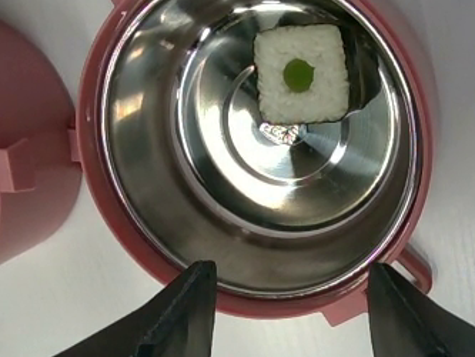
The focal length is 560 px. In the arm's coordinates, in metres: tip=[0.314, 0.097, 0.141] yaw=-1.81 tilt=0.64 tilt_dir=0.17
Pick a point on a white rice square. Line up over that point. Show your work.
White rice square: pixel (311, 43)
Going straight down, the gripper lands at: (370, 171)
Offset right in the picture ≈ -0.021 m
Offset up in the picture ≈ 0.059 m
Picture right, in the arm's axes = (cos(yaw), sin(yaw)) = (cos(-1.81), sin(-1.81)) = (-0.237, -0.972)
Picture up, in the arm's axes = (-sin(yaw), cos(yaw)) = (0.972, -0.237)
Move = offset right × picture right + offset up × picture up = -0.021 × (-0.237, -0.972) + 0.059 × (0.972, -0.237) = (0.062, 0.006) m
Goal = tip + move = (0.314, 0.097) + (0.062, 0.006) = (0.376, 0.103) m
Length of the move = √(0.062² + 0.006²) = 0.062 m
Lined up before the move (within 0.02 m)? 0.062 ≥ 0.02, so no
